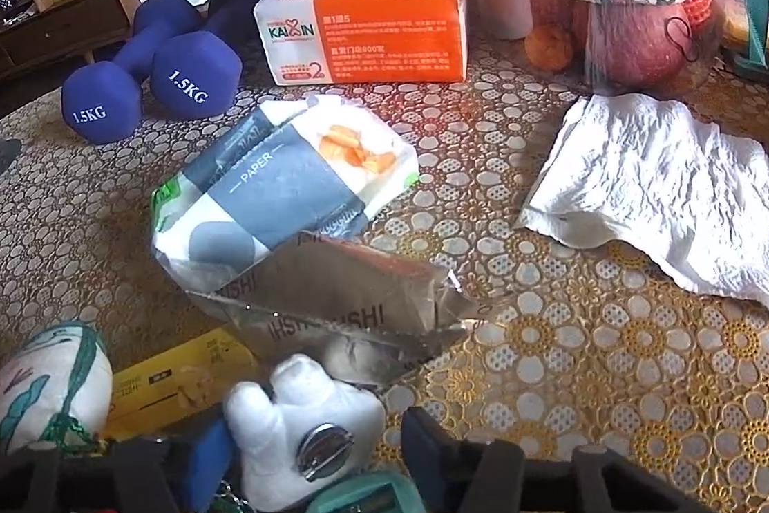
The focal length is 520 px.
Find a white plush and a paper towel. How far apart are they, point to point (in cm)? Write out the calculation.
White plush: at (301, 423), depth ≈ 13.8 cm
Paper towel: at (690, 202), depth ≈ 20.5 cm
Difference in the image plane ≈ 20.6 cm
Depth difference = 20.5 - 13.8 = 6.7 cm
Straight-line distance = sqrt(difference in the image plane^2 + depth difference^2) = sqrt(20.6^2 + 6.7^2) = 21.7 cm
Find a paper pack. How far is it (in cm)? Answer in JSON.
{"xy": [277, 178], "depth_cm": 21.0}
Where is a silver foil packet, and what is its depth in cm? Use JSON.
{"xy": [352, 309], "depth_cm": 14.7}
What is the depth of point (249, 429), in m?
0.127
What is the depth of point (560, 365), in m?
0.179
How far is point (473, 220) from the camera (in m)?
0.231
